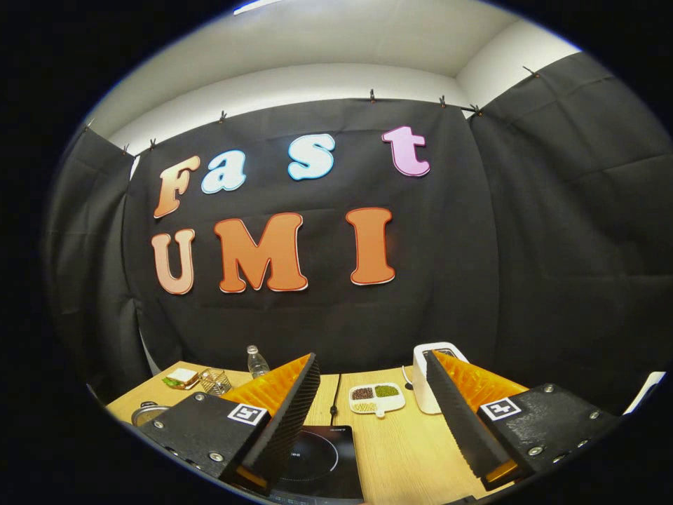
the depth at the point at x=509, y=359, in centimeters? 59.9 cm
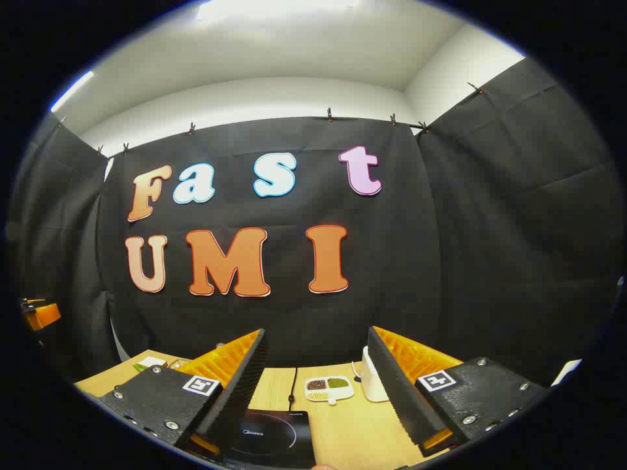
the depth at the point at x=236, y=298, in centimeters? 78.3 cm
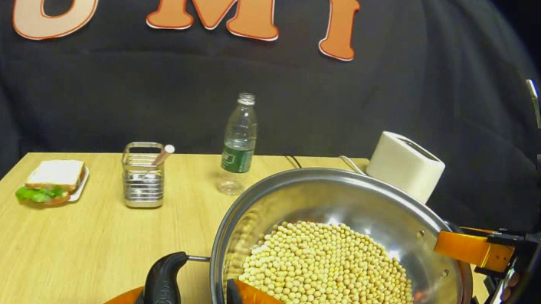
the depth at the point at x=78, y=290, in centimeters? 19.1 cm
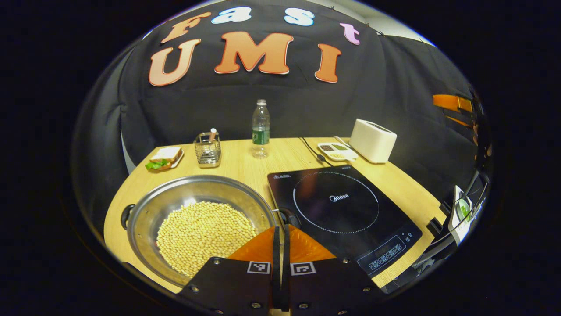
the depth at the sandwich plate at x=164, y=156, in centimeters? 37.8 cm
